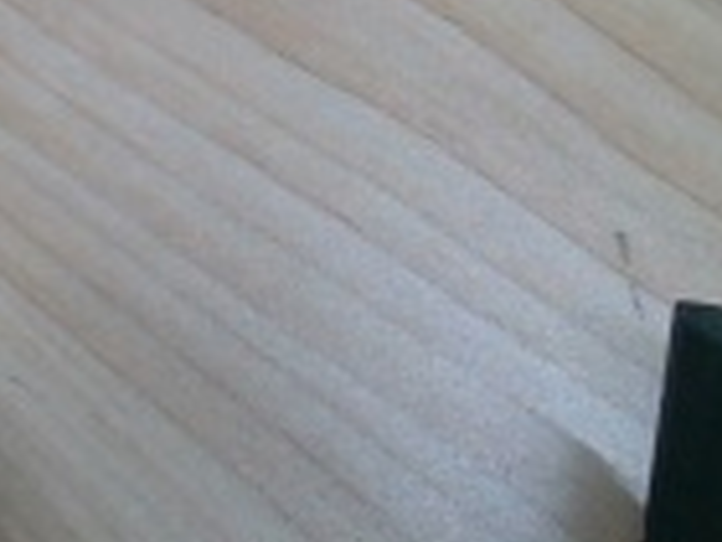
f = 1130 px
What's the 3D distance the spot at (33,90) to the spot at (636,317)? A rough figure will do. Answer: approx. 7 cm
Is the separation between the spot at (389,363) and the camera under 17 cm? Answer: yes
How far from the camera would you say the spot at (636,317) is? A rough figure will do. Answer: approx. 12 cm
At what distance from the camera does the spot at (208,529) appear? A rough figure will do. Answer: approx. 11 cm
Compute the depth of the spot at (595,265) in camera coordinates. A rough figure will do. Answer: approx. 13 cm
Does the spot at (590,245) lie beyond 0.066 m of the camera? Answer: yes
